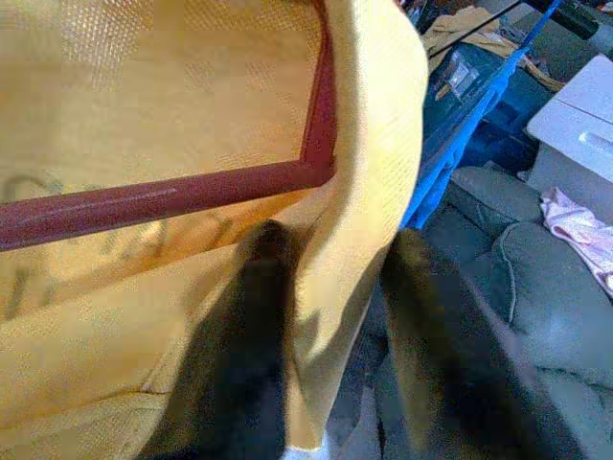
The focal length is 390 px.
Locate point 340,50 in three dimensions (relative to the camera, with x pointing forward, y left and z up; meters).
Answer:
(0.064, -0.006, 0.029)

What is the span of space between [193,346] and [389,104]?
0.180 ft

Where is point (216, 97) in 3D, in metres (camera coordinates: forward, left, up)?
(0.140, 0.032, 0.047)

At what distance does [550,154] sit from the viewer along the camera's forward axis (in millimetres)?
875

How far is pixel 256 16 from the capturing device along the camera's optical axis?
125 millimetres

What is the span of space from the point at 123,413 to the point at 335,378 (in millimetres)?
56

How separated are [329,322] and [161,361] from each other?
0.171 ft

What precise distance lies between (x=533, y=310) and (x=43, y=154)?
688 mm

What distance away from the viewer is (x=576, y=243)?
699 millimetres

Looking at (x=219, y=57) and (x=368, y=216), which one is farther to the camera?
(x=219, y=57)

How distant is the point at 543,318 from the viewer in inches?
24.15

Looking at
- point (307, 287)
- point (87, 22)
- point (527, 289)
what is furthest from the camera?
point (527, 289)

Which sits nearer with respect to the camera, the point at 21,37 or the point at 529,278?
the point at 21,37

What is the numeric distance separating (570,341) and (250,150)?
670 mm

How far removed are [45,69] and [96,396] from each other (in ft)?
0.377

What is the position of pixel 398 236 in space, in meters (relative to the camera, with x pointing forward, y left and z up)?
(0.082, -0.020, -0.002)

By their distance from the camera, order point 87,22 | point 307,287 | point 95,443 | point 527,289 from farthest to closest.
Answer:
point 527,289, point 87,22, point 95,443, point 307,287

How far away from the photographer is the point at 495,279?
2.320 ft

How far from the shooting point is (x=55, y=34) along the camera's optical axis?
0.135 m

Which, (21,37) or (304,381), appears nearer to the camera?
(304,381)

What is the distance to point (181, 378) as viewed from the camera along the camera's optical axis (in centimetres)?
6.1

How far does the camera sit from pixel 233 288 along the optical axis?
6.9 centimetres

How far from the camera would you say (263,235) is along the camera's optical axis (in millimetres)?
84
